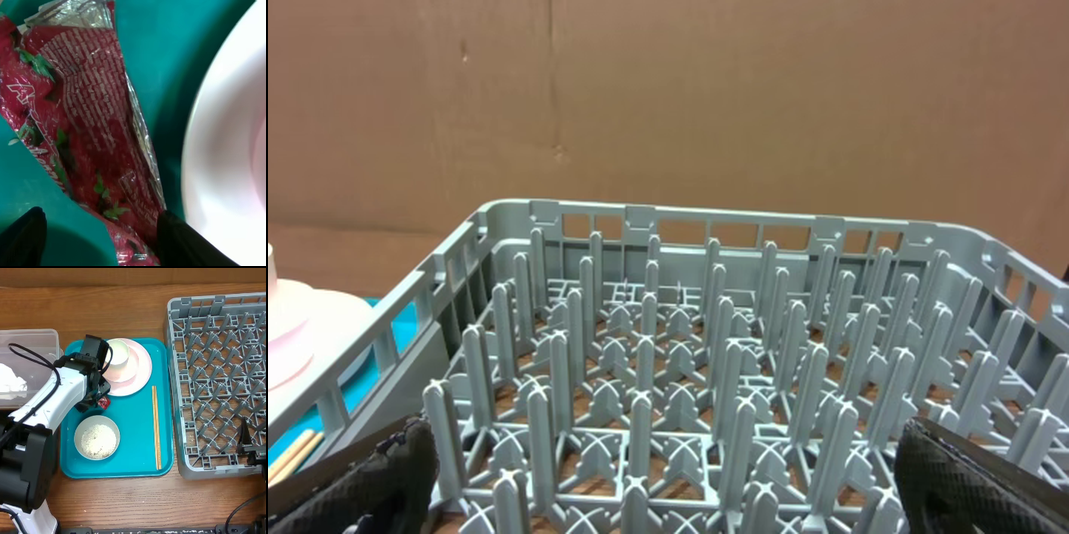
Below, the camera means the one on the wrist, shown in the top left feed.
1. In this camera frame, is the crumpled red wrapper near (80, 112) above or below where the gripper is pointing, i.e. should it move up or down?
Up.
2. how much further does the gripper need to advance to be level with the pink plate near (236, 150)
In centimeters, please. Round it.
3 centimetres.
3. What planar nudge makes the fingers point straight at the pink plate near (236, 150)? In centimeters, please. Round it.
6 centimetres to the right, 2 centimetres up.
